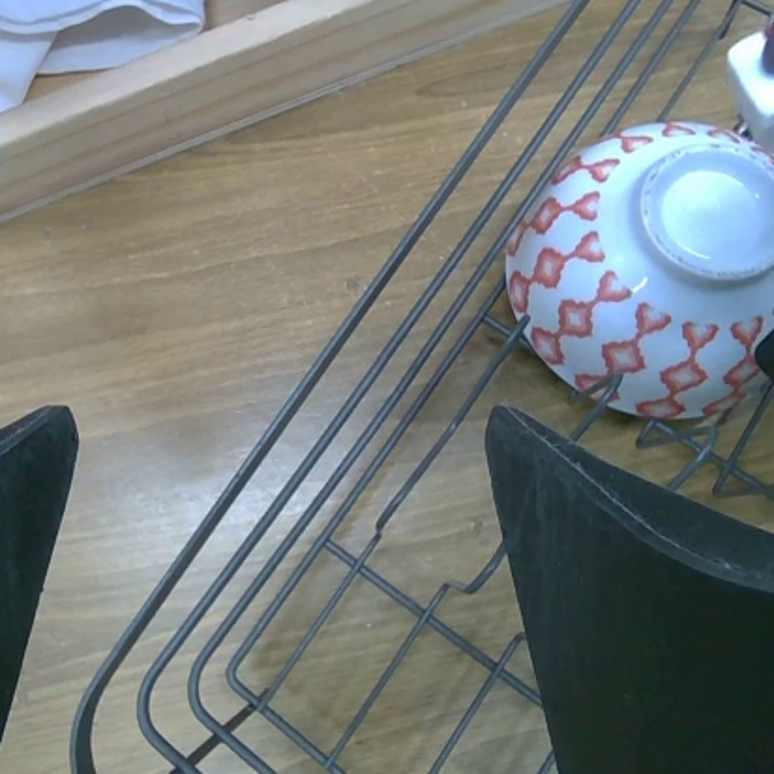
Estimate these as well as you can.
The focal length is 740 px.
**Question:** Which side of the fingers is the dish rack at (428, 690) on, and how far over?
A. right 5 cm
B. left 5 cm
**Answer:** A. right 5 cm

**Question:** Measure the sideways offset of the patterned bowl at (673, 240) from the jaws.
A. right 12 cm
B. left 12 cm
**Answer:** A. right 12 cm

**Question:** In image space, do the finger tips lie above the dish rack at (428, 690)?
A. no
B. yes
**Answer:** B. yes

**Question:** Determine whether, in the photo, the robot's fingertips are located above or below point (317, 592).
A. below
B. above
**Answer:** B. above

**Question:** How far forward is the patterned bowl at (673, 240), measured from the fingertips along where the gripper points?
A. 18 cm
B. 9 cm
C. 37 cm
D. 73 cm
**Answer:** B. 9 cm

